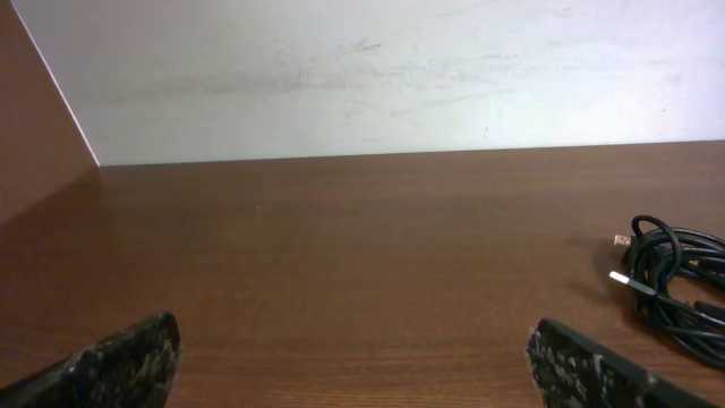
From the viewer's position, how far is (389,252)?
0.399 m

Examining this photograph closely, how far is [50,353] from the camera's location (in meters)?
0.318

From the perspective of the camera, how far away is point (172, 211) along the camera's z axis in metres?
0.520

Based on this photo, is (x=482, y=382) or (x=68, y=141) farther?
(x=68, y=141)

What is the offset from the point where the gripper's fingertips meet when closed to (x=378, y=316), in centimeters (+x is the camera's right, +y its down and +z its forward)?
(1.4, 6.4, 22.8)

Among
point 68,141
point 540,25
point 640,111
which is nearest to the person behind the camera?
point 540,25

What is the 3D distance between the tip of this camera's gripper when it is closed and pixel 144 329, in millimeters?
50

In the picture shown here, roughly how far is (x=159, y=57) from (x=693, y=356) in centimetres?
73.8

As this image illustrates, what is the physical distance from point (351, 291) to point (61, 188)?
1.826 ft

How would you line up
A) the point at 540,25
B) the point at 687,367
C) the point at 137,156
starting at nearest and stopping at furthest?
the point at 687,367, the point at 540,25, the point at 137,156

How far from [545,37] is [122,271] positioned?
0.622 m

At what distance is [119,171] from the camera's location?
0.670m

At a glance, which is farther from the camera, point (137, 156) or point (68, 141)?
point (137, 156)

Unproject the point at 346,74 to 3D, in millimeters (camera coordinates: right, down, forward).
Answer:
(-28, -204, 570)

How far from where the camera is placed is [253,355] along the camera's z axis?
299 mm

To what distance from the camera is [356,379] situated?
0.896ft

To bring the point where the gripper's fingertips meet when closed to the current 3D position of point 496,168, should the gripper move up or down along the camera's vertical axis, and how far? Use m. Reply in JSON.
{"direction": "up", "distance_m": 0.089}

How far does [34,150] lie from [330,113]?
0.458 meters

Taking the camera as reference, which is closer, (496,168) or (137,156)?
(496,168)

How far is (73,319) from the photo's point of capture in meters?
0.352

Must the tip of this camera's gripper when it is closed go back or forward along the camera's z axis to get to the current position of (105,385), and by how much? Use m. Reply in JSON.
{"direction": "back", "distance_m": 0.029}

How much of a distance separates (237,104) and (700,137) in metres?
0.741

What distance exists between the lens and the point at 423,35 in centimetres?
53.1

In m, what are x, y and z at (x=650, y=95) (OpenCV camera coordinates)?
(0.428, -0.164, 0.543)

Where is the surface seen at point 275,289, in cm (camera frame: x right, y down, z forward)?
(-8.7, 8.3, 36.4)

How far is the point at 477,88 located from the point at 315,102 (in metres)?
0.256

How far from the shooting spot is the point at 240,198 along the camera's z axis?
535 mm
